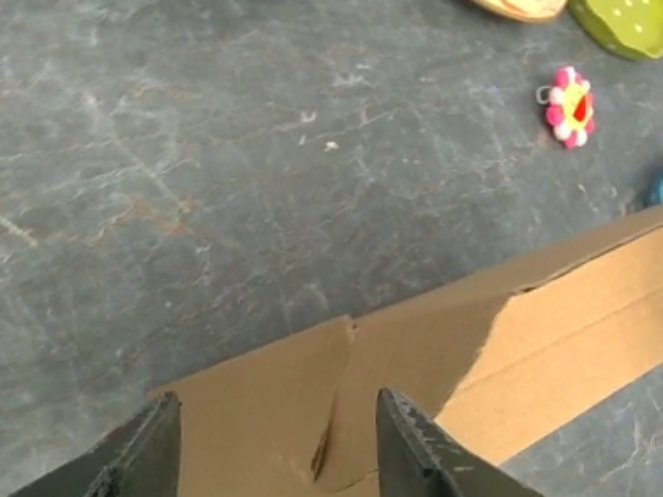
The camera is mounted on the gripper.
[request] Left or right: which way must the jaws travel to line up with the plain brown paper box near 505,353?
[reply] right
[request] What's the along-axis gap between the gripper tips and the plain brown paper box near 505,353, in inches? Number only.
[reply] 2.3
